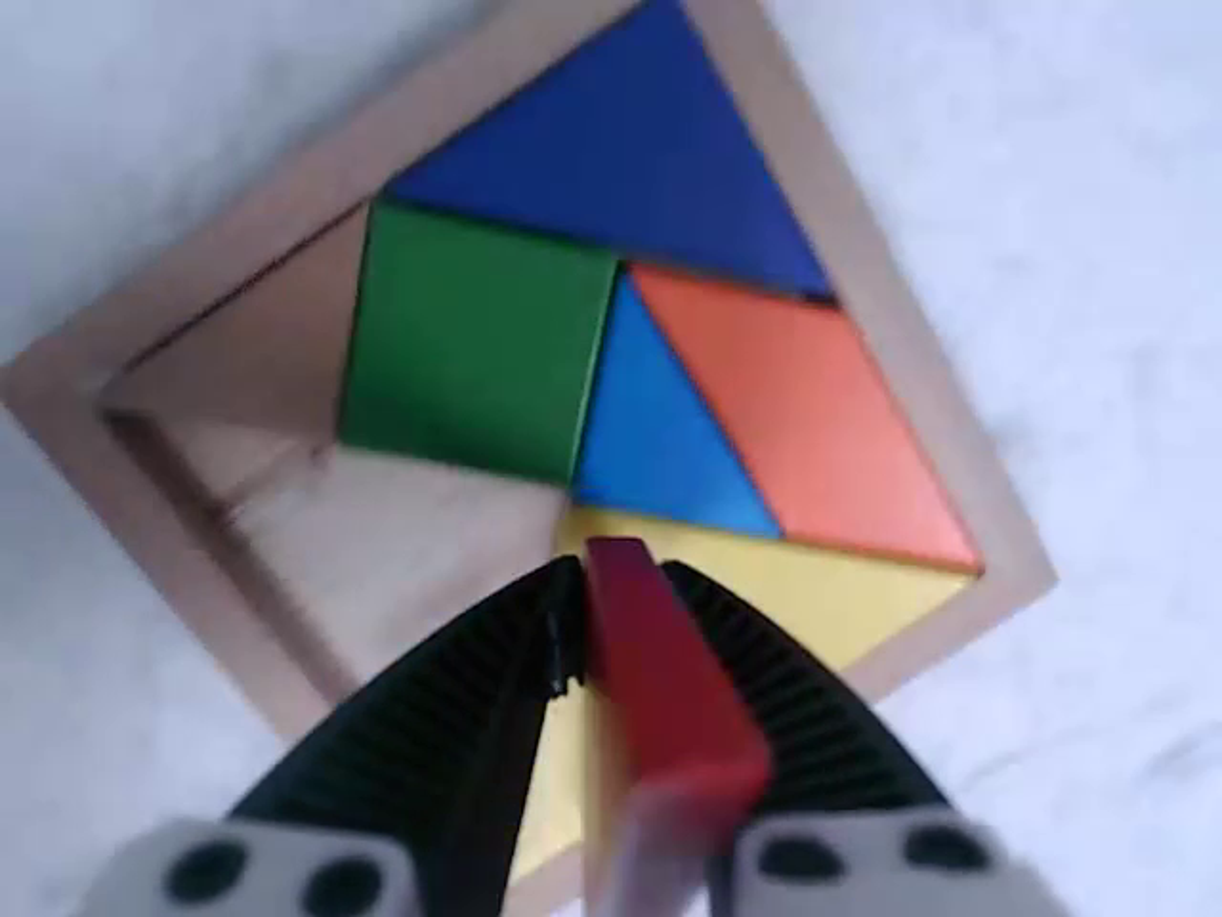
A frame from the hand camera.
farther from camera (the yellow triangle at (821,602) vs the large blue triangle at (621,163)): yellow triangle
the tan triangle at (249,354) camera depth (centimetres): 13.7
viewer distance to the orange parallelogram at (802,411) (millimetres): 152
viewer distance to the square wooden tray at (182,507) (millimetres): 143
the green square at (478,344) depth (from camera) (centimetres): 14.0
